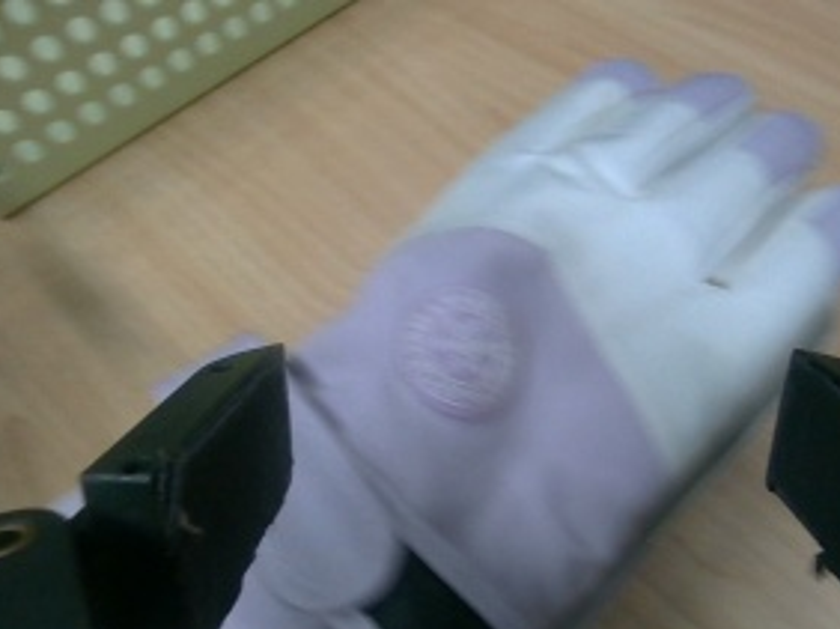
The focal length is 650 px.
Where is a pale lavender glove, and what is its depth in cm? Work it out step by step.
Pixel: (543, 368)
Opposite edges: (360, 295), (649, 526)
Size in pixels = √((649 − 360)² + (526 − 295)²) = 370 px
Actual size ≈ 8.5 cm
Distance = focal length × actual size ÷ size in pixels = 650 × 8.5 ÷ 370 = 14.9 cm
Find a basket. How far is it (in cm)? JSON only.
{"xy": [19, 84], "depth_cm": 24.7}
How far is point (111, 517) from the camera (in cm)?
6.5
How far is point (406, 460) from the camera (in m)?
0.14
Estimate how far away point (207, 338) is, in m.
0.24
